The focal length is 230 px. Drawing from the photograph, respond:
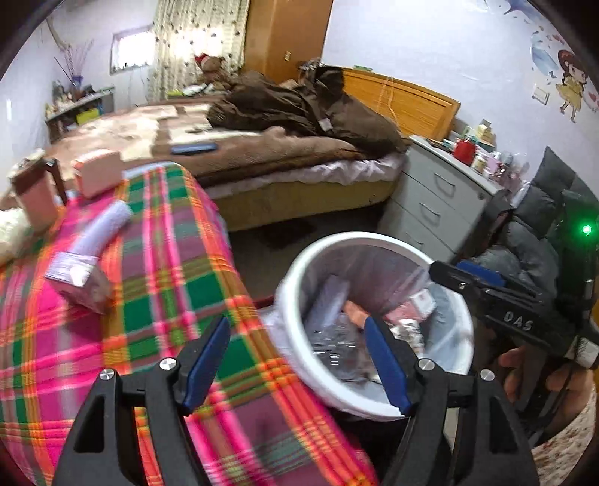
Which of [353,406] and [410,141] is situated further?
[410,141]

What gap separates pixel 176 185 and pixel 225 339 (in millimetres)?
320

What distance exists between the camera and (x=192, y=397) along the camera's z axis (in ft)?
0.206

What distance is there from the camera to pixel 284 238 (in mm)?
1022

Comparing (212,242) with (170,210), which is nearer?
(212,242)

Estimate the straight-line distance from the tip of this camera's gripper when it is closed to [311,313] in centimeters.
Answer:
17.8

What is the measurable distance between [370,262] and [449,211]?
60.5 cm

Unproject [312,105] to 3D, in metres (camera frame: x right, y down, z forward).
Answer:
(0.063, -0.583, 0.739)

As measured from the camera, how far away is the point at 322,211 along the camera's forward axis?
821 mm

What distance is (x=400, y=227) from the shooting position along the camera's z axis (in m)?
0.920

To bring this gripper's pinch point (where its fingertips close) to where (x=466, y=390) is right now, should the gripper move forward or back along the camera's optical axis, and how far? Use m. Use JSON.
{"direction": "back", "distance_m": 0.074}

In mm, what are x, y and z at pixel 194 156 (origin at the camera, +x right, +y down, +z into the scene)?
(-273, -276, 538)

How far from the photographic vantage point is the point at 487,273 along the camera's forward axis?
0.169 metres

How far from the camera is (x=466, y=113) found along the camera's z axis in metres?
0.758

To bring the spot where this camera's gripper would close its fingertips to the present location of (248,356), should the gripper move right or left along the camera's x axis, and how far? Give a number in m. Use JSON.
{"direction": "left", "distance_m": 0.039}

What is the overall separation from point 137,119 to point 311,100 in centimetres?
95.8

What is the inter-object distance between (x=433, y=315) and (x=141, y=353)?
0.361m

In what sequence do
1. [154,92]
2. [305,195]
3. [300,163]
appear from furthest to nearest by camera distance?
[154,92], [305,195], [300,163]

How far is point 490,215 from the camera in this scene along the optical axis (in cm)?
44.1

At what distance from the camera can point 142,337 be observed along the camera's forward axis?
0.547ft

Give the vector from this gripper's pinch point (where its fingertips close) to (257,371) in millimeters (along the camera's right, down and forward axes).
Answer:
(-31, 56, 37)

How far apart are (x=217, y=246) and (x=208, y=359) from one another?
197mm

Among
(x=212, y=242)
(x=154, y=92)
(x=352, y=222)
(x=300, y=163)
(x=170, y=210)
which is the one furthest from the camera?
(x=154, y=92)

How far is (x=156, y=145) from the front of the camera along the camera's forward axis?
615 mm

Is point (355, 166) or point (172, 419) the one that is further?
point (355, 166)

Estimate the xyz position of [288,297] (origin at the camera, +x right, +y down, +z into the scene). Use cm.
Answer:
(-0.7, 3.8, 22.1)

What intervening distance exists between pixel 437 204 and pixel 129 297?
0.915 meters
